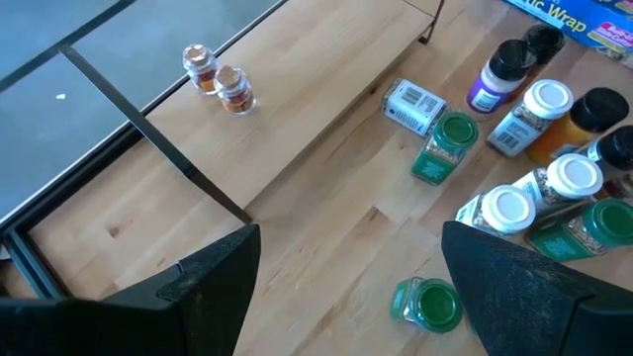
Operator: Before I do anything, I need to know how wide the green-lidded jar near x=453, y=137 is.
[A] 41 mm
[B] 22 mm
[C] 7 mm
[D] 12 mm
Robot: A
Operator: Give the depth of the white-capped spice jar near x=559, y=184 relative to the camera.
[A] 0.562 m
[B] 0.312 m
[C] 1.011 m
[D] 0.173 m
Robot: B
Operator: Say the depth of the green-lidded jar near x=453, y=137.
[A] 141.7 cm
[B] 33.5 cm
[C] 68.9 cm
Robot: B
